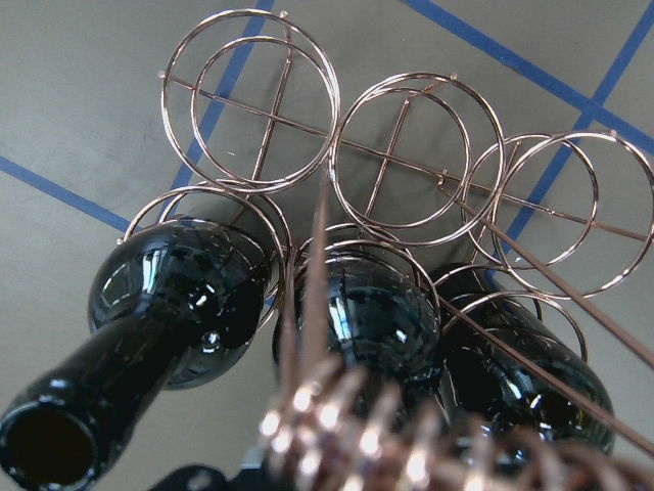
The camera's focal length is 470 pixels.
Compute the depth of point 524,457 in camera coordinates. Answer in centimetres. Leave out the unit.
Answer: 19.2
Report the depth value at point 59,393. Answer in centimetres. Leave out the unit.
Answer: 11.2
What's the length of the vector from point 473,387 to point 108,116? Answer in centimetres. Leave out the unit.
Answer: 30.0
Please verify whether the lens is less than 20 cm from point 429,25. Write 1 for yes and 0 for no.
Answer: 0
Depth estimate for point 473,387, please. Answer in centimetres. Leave out the unit.
Answer: 22.8
How far does the camera sit from point 242,430? Answer in centimetres. Leave out the unit.
Answer: 39.3
